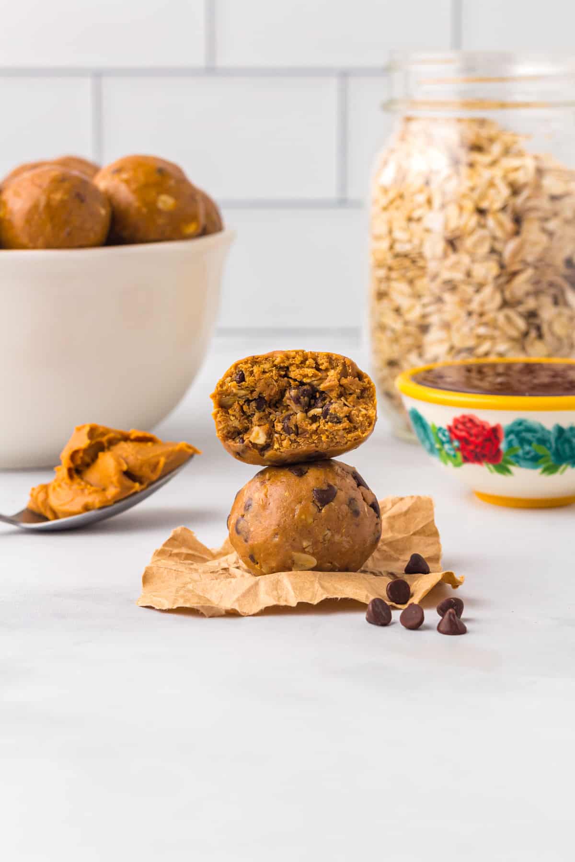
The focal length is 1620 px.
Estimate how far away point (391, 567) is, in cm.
44.5
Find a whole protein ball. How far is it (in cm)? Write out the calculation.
Position in the image: (305, 519)
Edges: (227, 524), (379, 514)
Apparent span = √((379 - 227)² + (524 - 514)²) = 152 px
Real span ≈ 4.0 cm
Distance = focal length × real span / apparent span = 1620 × 4.0 / 152 = 42.6 cm
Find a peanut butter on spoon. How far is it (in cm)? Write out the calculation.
Position in the image: (105, 469)
Edges: (29, 500), (188, 443)
Apparent span = √((188 - 29)² + (500 - 443)²) = 169 px
Real span ≈ 5.1 cm
Distance = focal length × real span / apparent span = 1620 × 5.1 / 169 = 48.9 cm
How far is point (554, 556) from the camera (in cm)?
46.1
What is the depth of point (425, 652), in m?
0.393
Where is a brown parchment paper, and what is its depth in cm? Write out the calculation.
Position in the image: (253, 592)
Edges: (142, 590), (440, 551)
Apparent span = √((440 - 142)² + (590 - 551)²) = 301 px
Real span ≈ 7.9 cm
Distance = focal length × real span / apparent span = 1620 × 7.9 / 301 = 42.5 cm
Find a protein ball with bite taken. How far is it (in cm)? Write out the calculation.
Position in the image: (294, 407)
Edges: (213, 413), (375, 400)
Apparent span = √((375 - 213)² + (413 - 400)²) = 163 px
Real span ≈ 4.3 cm
Distance = focal length × real span / apparent span = 1620 × 4.3 / 163 = 42.7 cm
